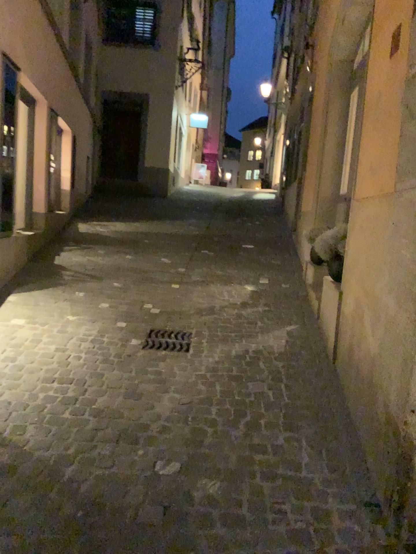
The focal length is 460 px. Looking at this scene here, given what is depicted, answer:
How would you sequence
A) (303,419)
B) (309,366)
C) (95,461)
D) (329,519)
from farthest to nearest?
(309,366), (303,419), (95,461), (329,519)

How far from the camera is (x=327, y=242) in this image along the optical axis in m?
3.92

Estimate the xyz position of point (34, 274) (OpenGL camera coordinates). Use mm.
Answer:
(-1842, -42, -4930)

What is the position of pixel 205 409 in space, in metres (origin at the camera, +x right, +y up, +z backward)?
(-0.01, -0.80, -2.68)

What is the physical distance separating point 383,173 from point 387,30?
751mm

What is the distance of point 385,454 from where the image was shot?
1.98m

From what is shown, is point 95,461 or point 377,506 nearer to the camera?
point 377,506

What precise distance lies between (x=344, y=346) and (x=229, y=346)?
90cm

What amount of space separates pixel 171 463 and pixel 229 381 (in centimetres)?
94

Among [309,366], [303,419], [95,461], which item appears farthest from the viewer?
[309,366]

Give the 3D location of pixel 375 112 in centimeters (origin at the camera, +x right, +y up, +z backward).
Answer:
(93, 88, -257)

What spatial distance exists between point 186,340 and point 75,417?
1.35 metres

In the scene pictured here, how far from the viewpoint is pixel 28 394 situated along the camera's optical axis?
2.69 meters

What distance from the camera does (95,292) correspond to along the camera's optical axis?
15.2 feet

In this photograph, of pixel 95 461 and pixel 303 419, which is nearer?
pixel 95 461

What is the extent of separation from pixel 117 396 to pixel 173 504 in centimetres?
96

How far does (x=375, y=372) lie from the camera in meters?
2.24

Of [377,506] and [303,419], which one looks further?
[303,419]

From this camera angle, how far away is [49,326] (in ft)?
12.1

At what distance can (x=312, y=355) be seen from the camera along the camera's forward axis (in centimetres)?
348

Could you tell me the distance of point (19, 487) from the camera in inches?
76.9

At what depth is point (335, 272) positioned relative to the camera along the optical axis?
11.5 feet

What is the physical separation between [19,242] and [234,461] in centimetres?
365
